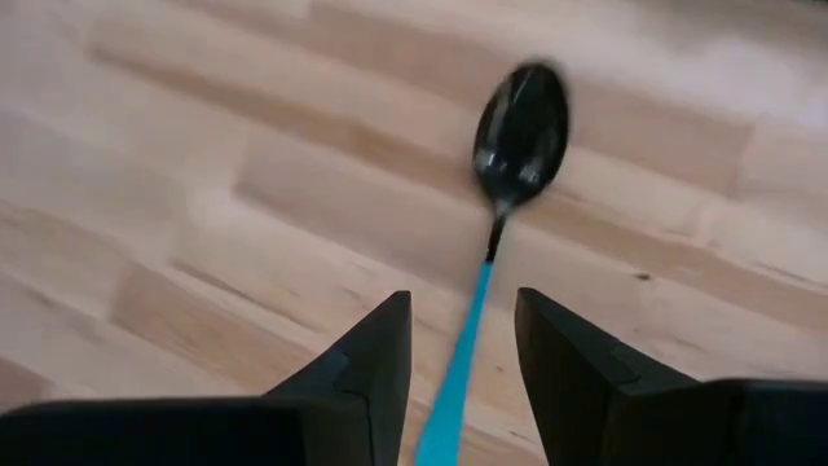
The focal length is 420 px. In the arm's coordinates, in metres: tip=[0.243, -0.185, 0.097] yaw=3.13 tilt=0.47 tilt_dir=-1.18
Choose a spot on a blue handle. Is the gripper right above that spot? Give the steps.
Blue handle: pixel (446, 448)
Going straight down, the gripper lands at: (482, 287)
Offset right in the image ≈ -0.017 m
Offset up in the image ≈ -0.078 m
Image right, in the arm's axes = (cos(yaw), sin(yaw)) = (cos(3.13), sin(3.13)) = (-1.000, 0.012)
Image up, in the arm's axes = (-sin(yaw), cos(yaw)) = (-0.012, -1.000)
Move = offset right * image right + offset up * image up = -0.017 * (-1.000, 0.012) + (-0.078) * (-0.012, -1.000) = (0.018, 0.078) m
Goal = tip + move = (0.243, -0.185) + (0.018, 0.078) = (0.261, -0.107) m
Length of the move = sqrt(0.018^2 + 0.078^2) = 0.080 m
Lined up (within 0.02 m)? 0.080 >= 0.02, so no
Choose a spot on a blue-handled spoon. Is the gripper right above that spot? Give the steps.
Blue-handled spoon: pixel (522, 136)
Going straight down, the gripper lands at: (482, 287)
Offset right in the image ≈ 0.018 m
Offset up in the image ≈ 0.065 m
Image right, in the arm's axes = (cos(yaw), sin(yaw)) = (cos(3.13), sin(3.13)) = (-1.000, 0.012)
Image up, in the arm's axes = (-sin(yaw), cos(yaw)) = (-0.012, -1.000)
Move = offset right * image right + offset up * image up = 0.018 * (-1.000, 0.012) + 0.065 * (-0.012, -1.000) = (-0.019, -0.065) m
Goal = tip + move = (0.243, -0.185) + (-0.019, -0.065) = (0.224, -0.250) m
Length of the move = sqrt((-0.019)^2 + (-0.065)^2) = 0.068 m
Lined up (within 0.02 m)? 0.068 >= 0.02, so no
